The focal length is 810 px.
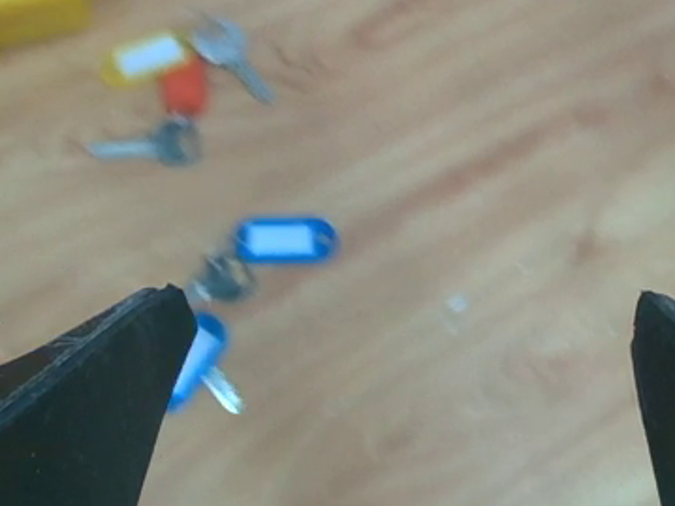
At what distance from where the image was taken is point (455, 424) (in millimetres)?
381

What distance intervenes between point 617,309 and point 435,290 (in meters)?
0.094

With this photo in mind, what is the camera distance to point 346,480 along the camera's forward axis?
0.371 m

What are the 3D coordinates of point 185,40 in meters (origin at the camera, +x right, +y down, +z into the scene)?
(-0.078, -0.109, 0.421)

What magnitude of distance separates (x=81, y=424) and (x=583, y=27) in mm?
408

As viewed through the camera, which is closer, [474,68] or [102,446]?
[102,446]

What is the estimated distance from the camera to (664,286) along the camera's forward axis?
407mm

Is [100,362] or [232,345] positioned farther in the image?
[232,345]

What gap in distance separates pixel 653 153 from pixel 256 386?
24.2cm

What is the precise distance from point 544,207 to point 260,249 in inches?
5.77

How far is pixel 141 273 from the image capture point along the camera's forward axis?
39.0cm

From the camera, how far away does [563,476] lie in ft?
1.241

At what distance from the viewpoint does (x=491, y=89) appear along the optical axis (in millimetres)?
430

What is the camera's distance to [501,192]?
0.415 metres

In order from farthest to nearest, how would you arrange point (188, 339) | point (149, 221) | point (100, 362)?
point (149, 221)
point (188, 339)
point (100, 362)

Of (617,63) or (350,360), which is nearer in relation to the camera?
(350,360)

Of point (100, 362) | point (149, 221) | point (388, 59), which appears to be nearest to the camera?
point (100, 362)

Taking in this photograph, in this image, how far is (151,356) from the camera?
0.134 m

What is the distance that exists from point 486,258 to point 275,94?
136 millimetres

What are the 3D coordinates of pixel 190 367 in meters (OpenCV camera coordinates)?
(-0.065, 0.051, 0.375)

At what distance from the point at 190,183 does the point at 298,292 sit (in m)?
0.076

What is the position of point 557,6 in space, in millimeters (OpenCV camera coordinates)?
(125, -140, 448)

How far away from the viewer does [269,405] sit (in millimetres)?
378
